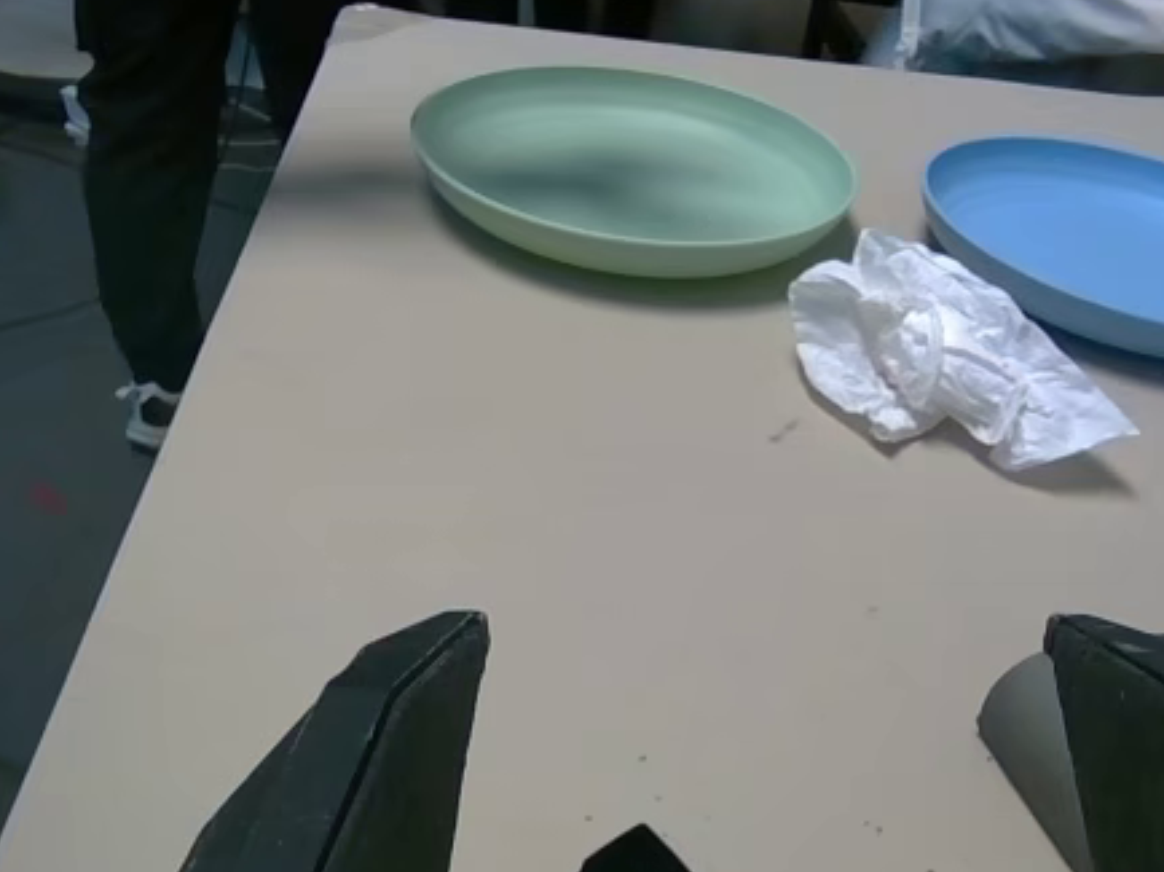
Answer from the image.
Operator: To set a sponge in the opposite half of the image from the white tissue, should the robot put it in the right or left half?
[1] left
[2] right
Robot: 1
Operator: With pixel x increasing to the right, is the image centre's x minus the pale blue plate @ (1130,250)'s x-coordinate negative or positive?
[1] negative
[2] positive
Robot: 1
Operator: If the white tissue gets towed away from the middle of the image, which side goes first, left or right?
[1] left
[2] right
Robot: 2
